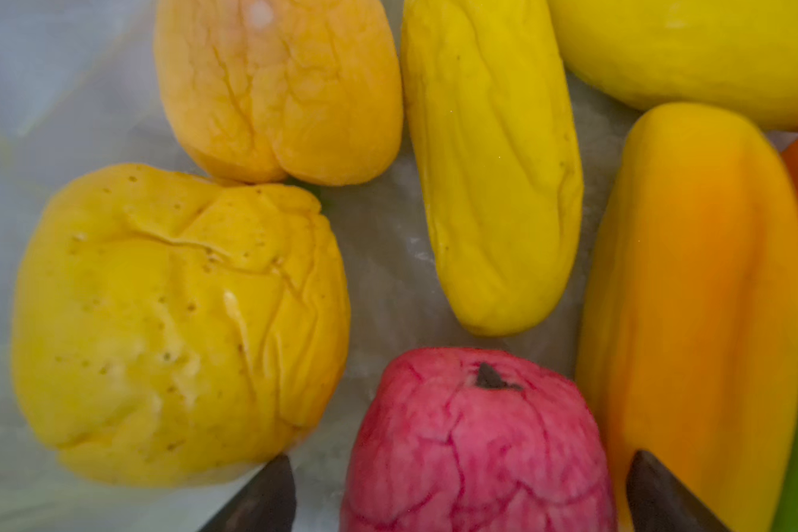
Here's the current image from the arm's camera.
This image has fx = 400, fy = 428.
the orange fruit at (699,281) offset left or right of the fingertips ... 0.062 meters right
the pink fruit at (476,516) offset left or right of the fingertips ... 0.004 meters right
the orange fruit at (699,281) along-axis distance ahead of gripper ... 0.023 meters
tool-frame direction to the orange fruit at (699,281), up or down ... up
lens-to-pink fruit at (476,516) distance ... 0.076 meters
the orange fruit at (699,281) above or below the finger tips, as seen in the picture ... above
